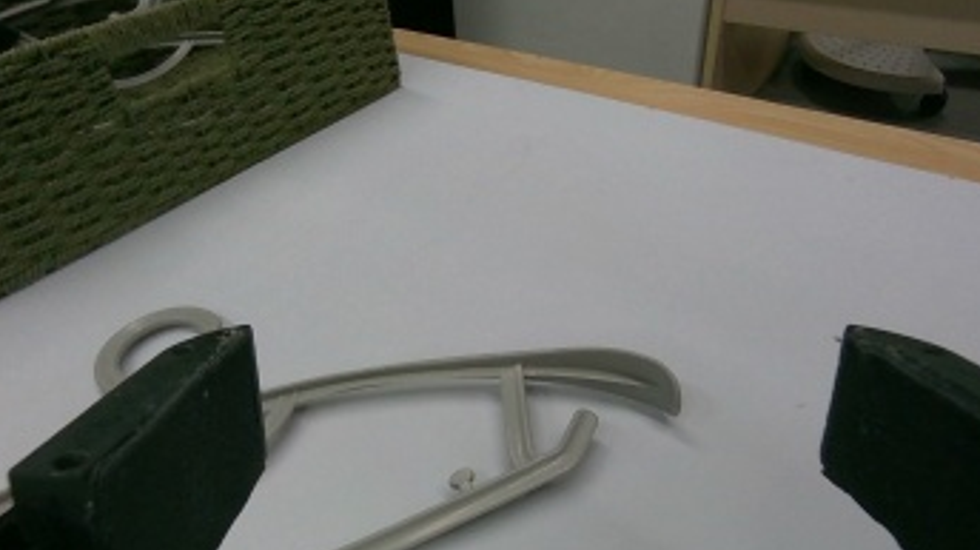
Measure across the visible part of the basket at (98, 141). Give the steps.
True size ≈ 11.8 cm
Edges: (103, 23), (159, 212)
Apparent size = √((159 − 103)² + (212 − 23)²) = 197 px
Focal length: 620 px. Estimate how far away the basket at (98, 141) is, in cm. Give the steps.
Depth = focal length × true size / apparent size = 620 × 11.8 / 197 = 37.1 cm
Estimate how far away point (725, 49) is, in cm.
144.7
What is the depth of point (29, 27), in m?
0.534
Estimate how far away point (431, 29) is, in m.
1.522
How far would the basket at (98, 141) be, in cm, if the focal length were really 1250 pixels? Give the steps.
Depth = focal length × true size / apparent size = 1250 × 11.8 / 197 = 74.9 cm
